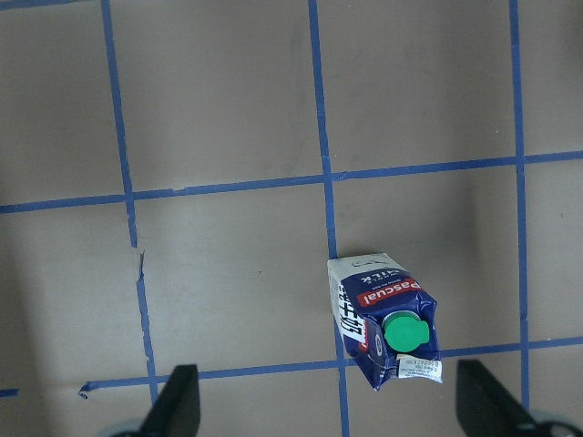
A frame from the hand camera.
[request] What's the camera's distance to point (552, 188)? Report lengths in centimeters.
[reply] 52.5 centimetres
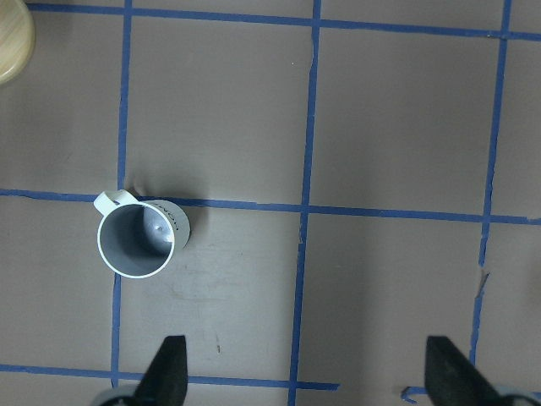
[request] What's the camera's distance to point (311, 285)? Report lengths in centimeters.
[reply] 52.6 centimetres
